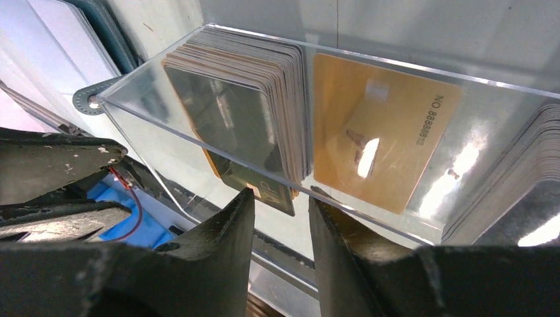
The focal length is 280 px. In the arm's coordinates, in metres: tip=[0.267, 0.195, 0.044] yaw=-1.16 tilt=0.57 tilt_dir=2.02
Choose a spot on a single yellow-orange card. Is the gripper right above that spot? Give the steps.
Single yellow-orange card: at (376, 142)
Going straight down, the gripper lands at: (281, 192)
Error right in the image ≈ 0.032 m
Error up in the image ≈ 0.032 m
Image right, in the arm's axes = (cos(yaw), sin(yaw)) = (cos(-1.16), sin(-1.16)) = (0.399, -0.917)
Image up, in the arm's axes = (-sin(yaw), cos(yaw)) = (0.917, 0.399)
Move = error right · image right + error up · image up = 0.032 · (0.399, -0.917) + 0.032 · (0.917, 0.399) = (0.042, -0.017) m
New position = tip + move = (0.267, 0.195) + (0.042, -0.017) = (0.309, 0.178) m
Length of the move = √(0.042² + (-0.017)²) = 0.045 m
Lined up (within 0.02 m)? 0.045 ≥ 0.02, so no
